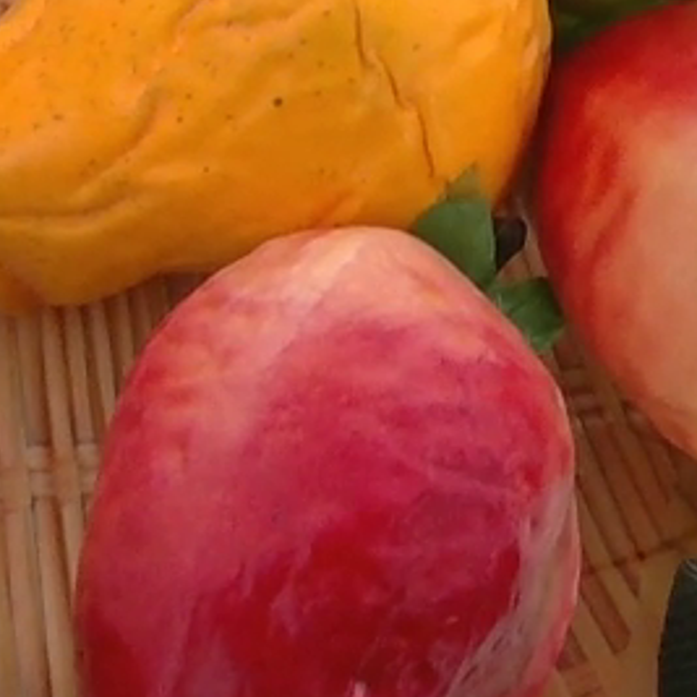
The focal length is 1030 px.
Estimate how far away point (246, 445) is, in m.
0.09
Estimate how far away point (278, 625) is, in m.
0.08
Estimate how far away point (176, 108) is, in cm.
11.0
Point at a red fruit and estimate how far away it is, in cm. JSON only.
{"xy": [330, 559], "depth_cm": 8.2}
